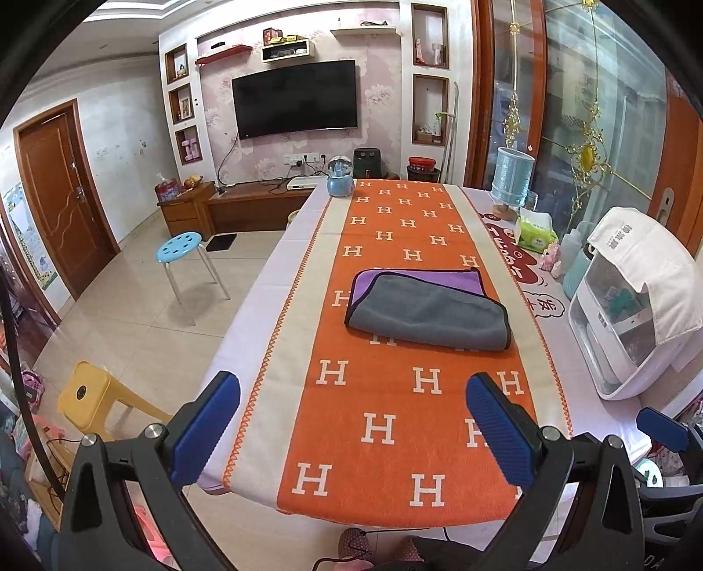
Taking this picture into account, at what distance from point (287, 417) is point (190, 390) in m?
1.163

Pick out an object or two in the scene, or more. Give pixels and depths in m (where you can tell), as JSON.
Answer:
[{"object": "brown door", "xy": [57, 193]}, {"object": "yellow stool", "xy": [88, 395]}, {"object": "runner", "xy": [396, 404], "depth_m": 0.372}, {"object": "table", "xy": [273, 281], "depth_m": 0.595}, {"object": "TV", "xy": [295, 99], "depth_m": 1.811}, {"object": "blue stool", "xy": [180, 246], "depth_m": 1.335}]

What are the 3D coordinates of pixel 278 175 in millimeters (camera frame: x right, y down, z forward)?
(-683, -1168, 2359)

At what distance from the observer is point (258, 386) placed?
0.398 meters

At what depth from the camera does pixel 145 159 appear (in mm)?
2530

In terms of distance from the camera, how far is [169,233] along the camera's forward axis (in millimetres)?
2545

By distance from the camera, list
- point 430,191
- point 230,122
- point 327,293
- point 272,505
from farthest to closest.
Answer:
point 230,122 > point 430,191 > point 327,293 > point 272,505

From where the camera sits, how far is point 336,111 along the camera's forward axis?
1.874m

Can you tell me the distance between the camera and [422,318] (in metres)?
0.479

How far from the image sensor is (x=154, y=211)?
2976 mm

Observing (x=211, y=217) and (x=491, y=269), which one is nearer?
(x=491, y=269)

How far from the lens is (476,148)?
57.79 inches

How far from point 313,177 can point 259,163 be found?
0.588 metres

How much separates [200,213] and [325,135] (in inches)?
52.92

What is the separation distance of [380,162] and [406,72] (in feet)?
2.746

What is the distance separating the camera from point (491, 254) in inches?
25.88

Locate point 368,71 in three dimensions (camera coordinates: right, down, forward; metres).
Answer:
(0.154, -1.859, 1.650)

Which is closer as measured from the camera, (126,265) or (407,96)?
(407,96)
